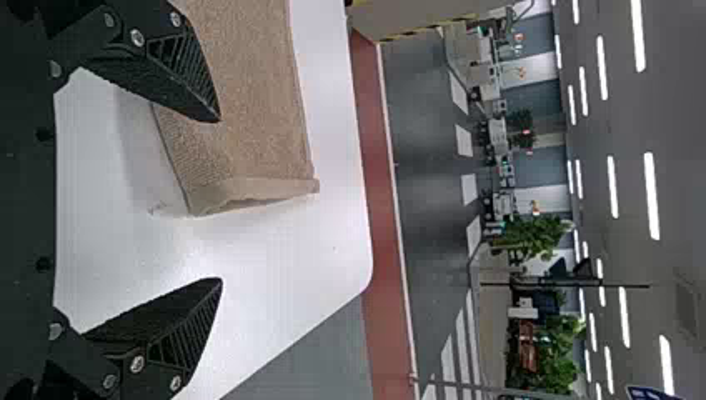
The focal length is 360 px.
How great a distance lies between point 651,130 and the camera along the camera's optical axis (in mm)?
5124

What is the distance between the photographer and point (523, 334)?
12095 mm

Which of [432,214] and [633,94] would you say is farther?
[633,94]

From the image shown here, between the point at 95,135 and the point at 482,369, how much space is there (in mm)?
7328

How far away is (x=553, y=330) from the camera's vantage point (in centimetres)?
1215.6

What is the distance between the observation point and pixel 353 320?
7.044ft

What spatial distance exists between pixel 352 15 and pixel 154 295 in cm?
254.7

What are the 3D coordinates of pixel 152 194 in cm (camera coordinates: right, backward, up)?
(-13.0, -22.7, 0.3)

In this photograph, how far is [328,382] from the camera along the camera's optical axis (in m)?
1.823

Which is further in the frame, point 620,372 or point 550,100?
point 550,100

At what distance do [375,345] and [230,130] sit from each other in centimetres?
267.1

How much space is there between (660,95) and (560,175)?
9889 millimetres

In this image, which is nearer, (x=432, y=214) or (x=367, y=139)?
(x=367, y=139)

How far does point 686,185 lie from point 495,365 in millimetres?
5544

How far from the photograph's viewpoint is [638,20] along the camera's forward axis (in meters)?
5.158

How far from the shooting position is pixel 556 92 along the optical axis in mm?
13193

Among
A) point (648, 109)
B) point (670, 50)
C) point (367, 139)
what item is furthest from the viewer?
point (648, 109)

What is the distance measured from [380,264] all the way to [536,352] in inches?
428.23

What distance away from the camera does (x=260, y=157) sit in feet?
0.992

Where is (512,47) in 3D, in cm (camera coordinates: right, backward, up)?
(553.3, -1294.2, 543.9)

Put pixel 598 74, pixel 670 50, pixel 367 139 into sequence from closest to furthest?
pixel 367 139 → pixel 670 50 → pixel 598 74

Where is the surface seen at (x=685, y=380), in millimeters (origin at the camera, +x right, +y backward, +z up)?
(4339, -4785, -2421)

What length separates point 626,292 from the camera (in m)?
7.276
